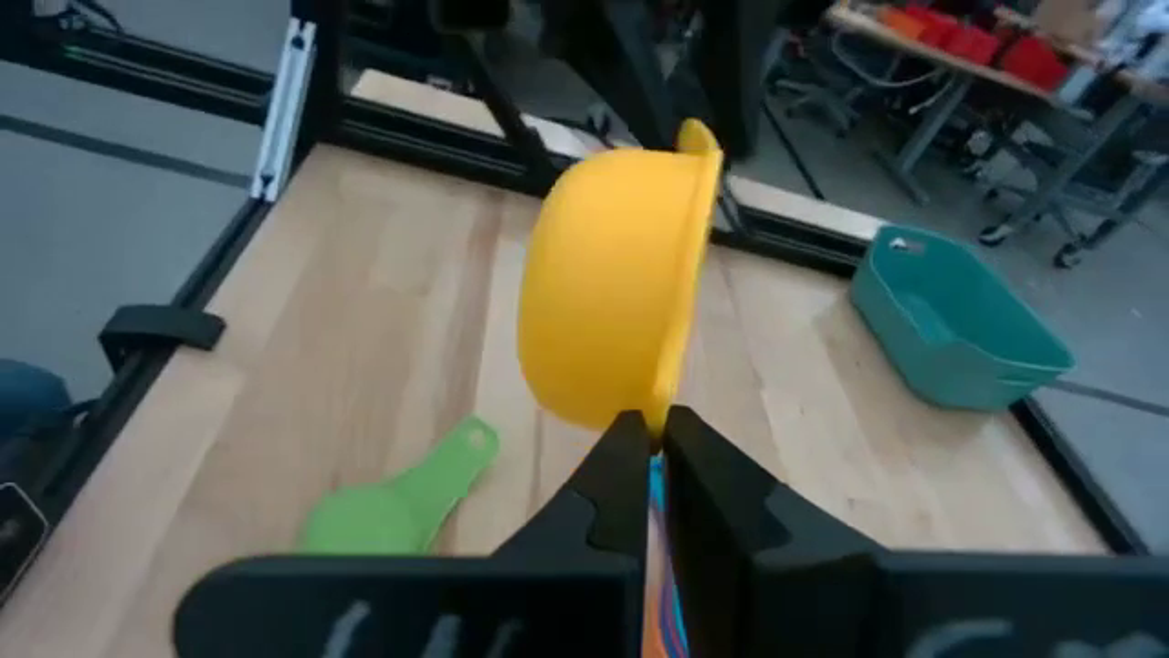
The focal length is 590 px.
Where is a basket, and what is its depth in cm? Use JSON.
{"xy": [972, 348], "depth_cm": 49.7}
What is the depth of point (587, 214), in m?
0.114
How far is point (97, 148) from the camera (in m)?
1.649
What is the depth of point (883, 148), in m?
3.601
